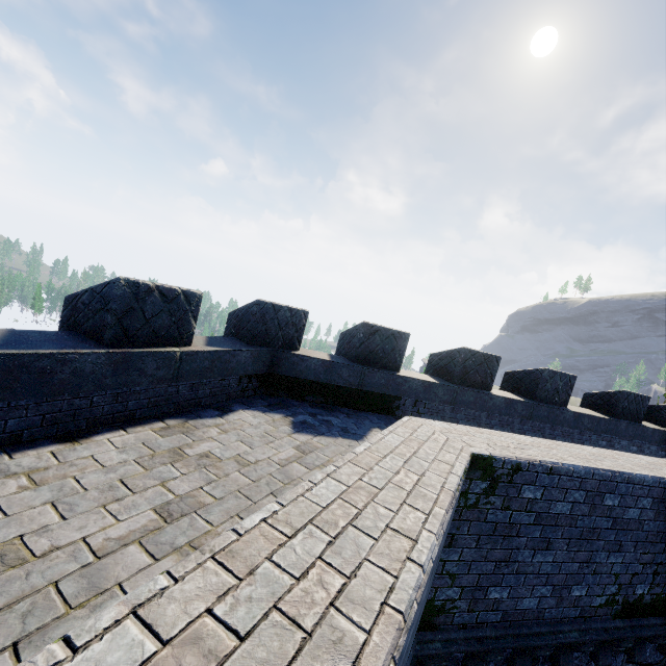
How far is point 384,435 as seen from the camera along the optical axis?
150 inches

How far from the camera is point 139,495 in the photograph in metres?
3.32

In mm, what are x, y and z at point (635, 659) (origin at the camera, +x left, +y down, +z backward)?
(-5794, 6253, -6383)

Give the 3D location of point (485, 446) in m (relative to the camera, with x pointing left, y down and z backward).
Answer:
(-2.00, 1.50, -4.38)

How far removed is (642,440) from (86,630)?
15208 mm

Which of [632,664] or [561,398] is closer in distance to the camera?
[632,664]

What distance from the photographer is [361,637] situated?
140cm

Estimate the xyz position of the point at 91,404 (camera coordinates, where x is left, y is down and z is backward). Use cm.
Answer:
(301, 89, -415)

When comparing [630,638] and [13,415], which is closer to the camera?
[13,415]

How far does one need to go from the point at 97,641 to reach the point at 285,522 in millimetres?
978

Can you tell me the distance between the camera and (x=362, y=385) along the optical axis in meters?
7.95

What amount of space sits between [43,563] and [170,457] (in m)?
1.73

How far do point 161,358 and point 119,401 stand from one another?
0.76m

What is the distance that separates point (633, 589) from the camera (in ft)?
17.9

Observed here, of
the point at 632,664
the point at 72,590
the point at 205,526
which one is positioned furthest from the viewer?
the point at 632,664

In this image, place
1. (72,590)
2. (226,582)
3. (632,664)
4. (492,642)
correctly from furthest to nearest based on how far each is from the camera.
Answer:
(632,664)
(492,642)
(72,590)
(226,582)

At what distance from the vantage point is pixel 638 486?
5.05 meters

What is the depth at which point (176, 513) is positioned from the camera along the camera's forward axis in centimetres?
323

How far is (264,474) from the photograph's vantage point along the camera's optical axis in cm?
427

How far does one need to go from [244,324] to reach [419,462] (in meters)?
4.90

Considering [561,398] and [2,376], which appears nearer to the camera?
[2,376]

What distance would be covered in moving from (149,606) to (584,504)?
572 centimetres

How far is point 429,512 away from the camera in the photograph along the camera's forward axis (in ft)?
8.11
